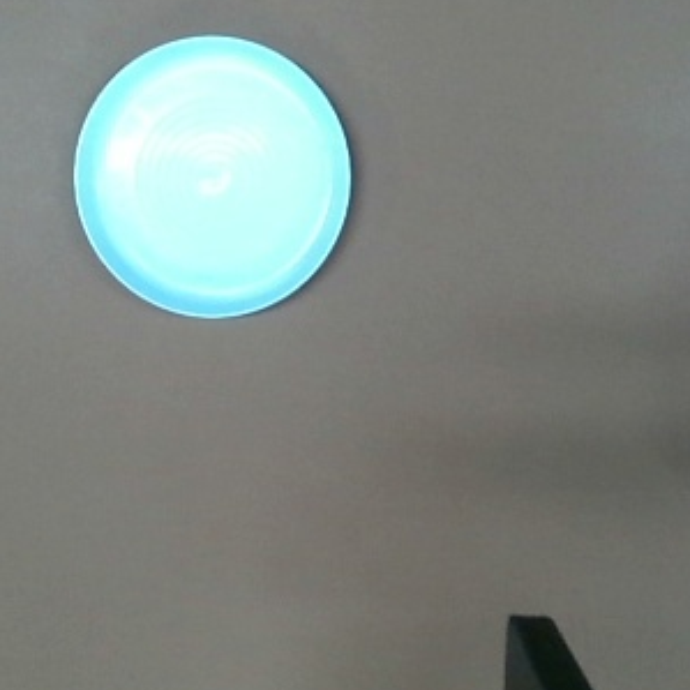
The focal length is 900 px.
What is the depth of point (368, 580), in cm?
64.3
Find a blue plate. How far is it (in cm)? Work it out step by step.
Pixel: (213, 178)
Endpoints: (213, 38), (213, 317)
Size in pixels = 317 − 38 = 279 px
Physical size ≈ 18.4 cm
Depth = focal length × physical size ÷ size in pixels = 900 × 18.4 ÷ 279 = 59.4 cm
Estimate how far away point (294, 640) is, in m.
0.652
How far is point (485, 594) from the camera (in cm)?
63.8
